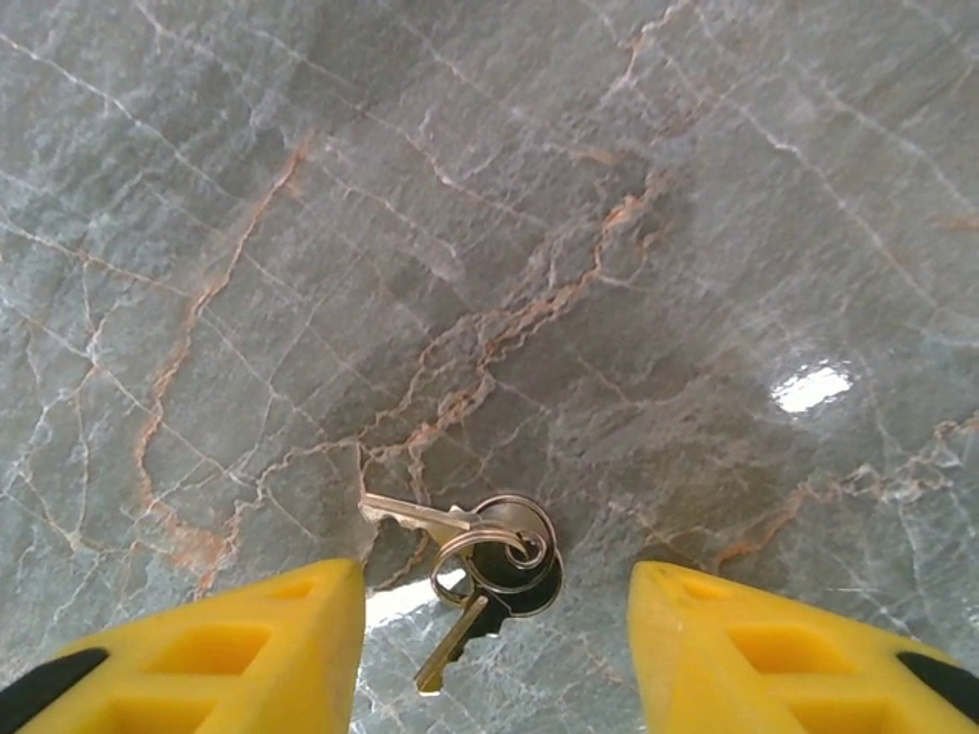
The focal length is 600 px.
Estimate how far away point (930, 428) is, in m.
0.079
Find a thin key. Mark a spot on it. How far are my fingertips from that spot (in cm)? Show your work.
Where the fingertips would meet: at (498, 586), depth ≈ 9.3 cm
Thin key: at (484, 615), depth ≈ 9.3 cm
Forward = object depth - fingertip depth = 9.3 - 9.3 = 0.0 cm
Right of the fingertips ≈ -0.2 cm
Down from the fingertips ≈ 0.5 cm
Distance = √(forward² + right² + down²) = √(0.0² + (-0.2)² + 0.5²) = 0.5 cm
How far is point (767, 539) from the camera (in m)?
0.086
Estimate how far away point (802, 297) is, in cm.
7.7
